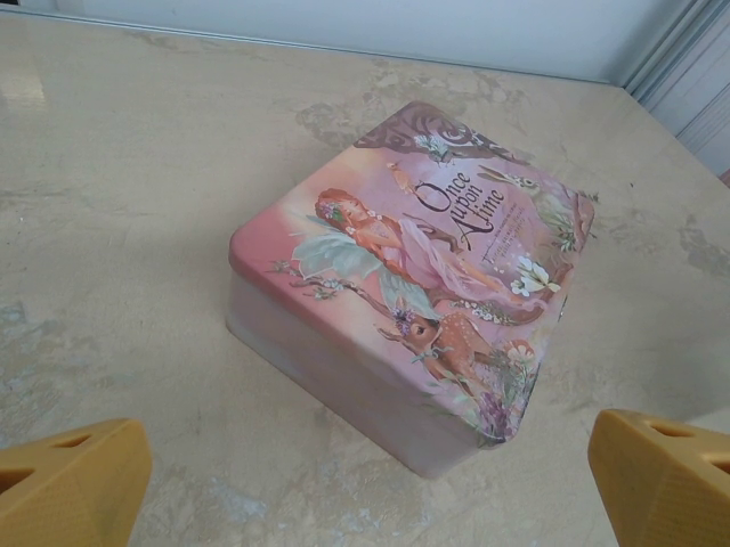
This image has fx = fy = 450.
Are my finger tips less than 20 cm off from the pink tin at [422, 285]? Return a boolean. true
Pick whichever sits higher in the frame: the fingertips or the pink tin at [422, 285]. the pink tin at [422, 285]
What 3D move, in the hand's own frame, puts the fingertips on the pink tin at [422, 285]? right by 3.4 cm, then down by 4.8 cm, then forward by 15.8 cm
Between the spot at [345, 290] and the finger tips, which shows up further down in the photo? the finger tips
